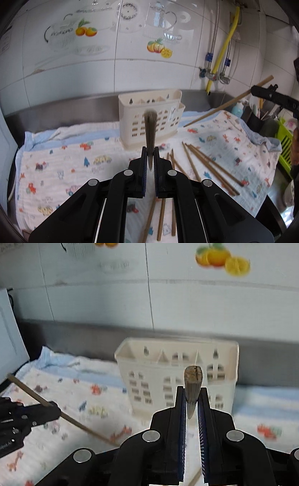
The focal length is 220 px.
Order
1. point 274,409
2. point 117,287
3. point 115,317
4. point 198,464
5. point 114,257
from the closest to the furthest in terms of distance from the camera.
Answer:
point 198,464
point 274,409
point 114,257
point 117,287
point 115,317

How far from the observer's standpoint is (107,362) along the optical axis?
21.45 inches

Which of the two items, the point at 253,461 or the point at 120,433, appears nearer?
the point at 253,461

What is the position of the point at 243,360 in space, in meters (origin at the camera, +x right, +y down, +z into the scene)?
(0.185, -0.006, 0.411)

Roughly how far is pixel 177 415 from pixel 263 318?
359 millimetres

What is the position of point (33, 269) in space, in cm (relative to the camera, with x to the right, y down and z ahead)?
(-35.5, -25.9, 54.4)

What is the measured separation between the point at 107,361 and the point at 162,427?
46.8cm

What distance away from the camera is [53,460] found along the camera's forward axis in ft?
1.185

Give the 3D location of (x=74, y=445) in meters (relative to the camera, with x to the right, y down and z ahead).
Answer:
(-0.148, 0.157, 0.388)

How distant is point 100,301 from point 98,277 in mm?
58

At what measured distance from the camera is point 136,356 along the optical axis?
0.407 metres

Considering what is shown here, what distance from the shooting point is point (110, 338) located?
51.9 centimetres

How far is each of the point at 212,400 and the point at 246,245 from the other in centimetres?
27.3

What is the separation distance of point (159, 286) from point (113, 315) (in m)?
0.142

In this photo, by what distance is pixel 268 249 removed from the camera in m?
0.296

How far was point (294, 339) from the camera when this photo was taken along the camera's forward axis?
365 mm

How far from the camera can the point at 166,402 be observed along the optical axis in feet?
1.231

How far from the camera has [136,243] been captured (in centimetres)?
38.8

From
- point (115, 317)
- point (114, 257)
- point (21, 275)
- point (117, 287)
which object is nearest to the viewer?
point (114, 257)

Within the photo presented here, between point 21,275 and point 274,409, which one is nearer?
point 274,409

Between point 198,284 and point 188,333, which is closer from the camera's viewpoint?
point 198,284

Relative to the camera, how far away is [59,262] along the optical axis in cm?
49.0

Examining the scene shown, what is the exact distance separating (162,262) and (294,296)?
25.9 centimetres
